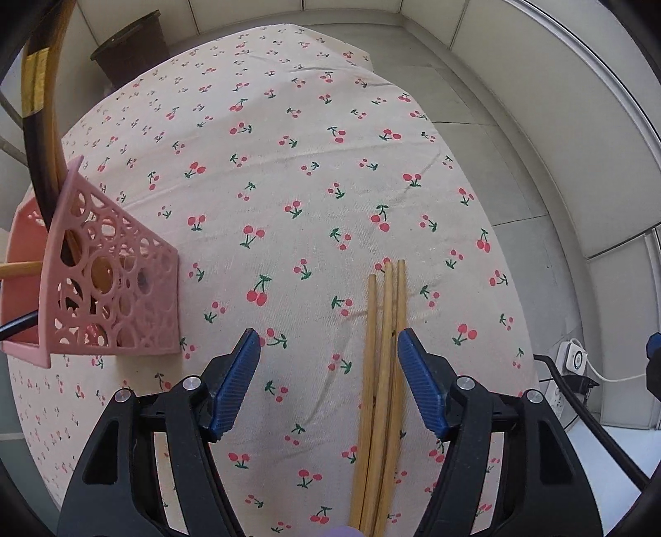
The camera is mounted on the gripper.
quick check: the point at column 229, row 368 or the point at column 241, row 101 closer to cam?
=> the point at column 229, row 368
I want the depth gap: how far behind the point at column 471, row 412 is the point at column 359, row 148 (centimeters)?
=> 11.3 cm
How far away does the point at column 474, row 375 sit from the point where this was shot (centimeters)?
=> 13.4 cm
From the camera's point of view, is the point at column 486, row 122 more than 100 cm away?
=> no
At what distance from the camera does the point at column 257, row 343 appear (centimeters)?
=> 11.4 cm
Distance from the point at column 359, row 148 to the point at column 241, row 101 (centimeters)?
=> 11.4 cm
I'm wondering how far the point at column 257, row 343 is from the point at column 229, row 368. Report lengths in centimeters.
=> 2.9 cm
